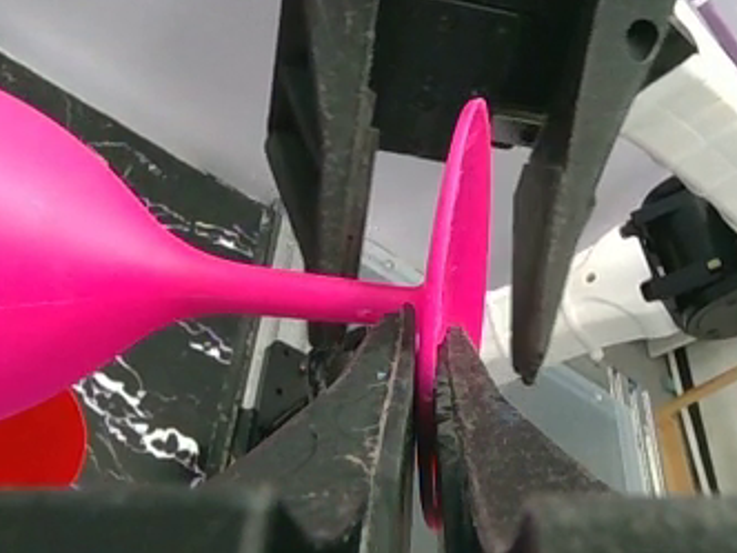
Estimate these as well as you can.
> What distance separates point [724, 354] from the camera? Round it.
approx. 2.82 meters
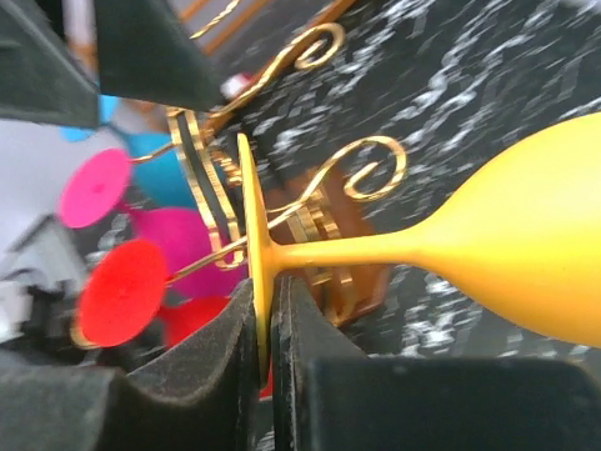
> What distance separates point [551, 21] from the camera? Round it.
approx. 0.62 meters
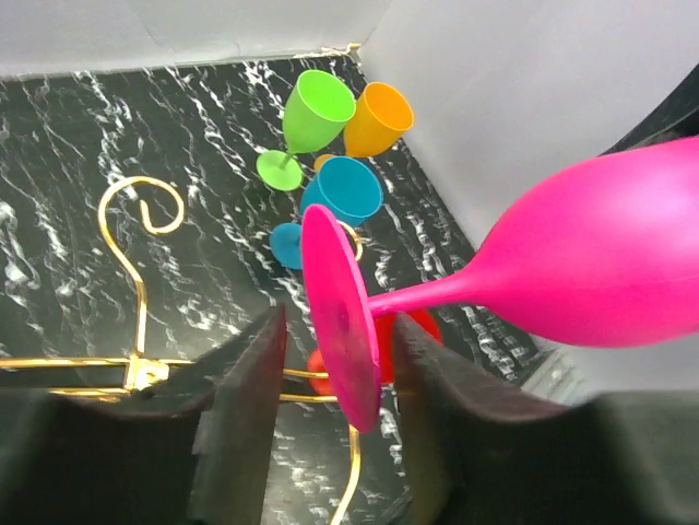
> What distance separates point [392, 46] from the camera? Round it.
approx. 0.87 meters
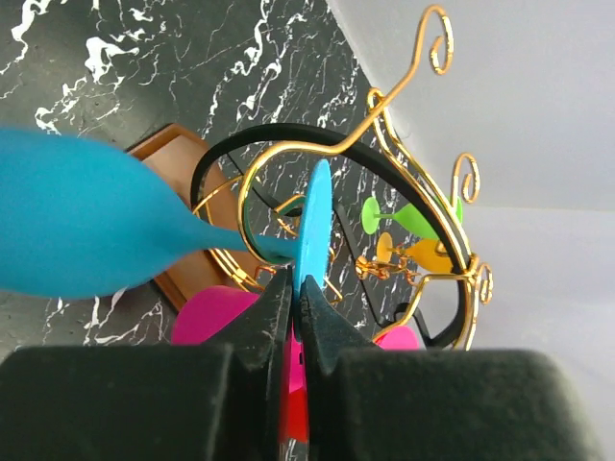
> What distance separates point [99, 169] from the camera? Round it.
approx. 0.15 meters
